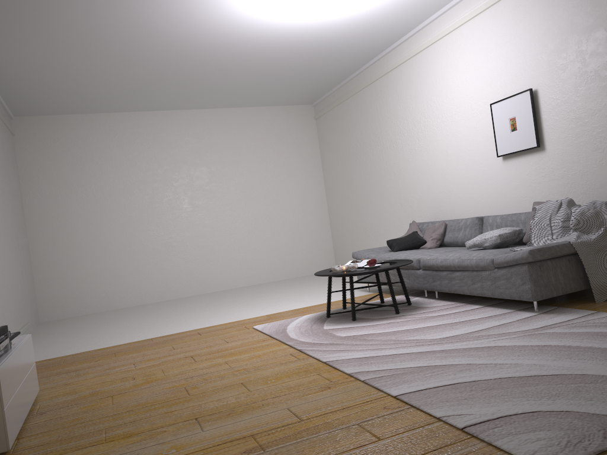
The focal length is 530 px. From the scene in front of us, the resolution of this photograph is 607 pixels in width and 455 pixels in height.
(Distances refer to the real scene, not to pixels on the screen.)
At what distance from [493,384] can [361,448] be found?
2.73 feet

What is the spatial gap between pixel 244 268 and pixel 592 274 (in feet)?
21.0

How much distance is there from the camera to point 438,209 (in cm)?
680

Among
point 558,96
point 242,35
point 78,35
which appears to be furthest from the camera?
point 242,35

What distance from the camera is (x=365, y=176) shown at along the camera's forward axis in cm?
851

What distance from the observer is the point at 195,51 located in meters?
6.41

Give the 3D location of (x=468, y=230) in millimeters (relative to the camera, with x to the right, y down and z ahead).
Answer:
(1563, 23, 5695)

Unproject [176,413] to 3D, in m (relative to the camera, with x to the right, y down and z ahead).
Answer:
(-0.79, 0.99, 2.80)

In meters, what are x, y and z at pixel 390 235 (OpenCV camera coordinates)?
(1.01, 0.11, 8.02)

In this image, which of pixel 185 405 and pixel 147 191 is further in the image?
pixel 147 191

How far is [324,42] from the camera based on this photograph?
6.72 m

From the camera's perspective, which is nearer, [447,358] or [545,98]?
[447,358]

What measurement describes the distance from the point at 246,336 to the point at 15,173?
5.32m

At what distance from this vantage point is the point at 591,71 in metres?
4.50

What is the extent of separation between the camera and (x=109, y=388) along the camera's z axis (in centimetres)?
351

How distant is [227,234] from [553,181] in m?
5.83

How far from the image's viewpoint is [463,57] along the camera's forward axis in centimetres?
597

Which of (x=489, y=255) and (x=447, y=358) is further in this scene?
(x=489, y=255)

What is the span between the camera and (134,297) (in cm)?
867

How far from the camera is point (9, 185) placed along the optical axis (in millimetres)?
7056

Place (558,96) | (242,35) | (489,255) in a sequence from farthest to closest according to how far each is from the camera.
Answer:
(242,35) > (558,96) > (489,255)

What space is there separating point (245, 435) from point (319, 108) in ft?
26.7

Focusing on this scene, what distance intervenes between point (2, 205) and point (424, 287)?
5.10m
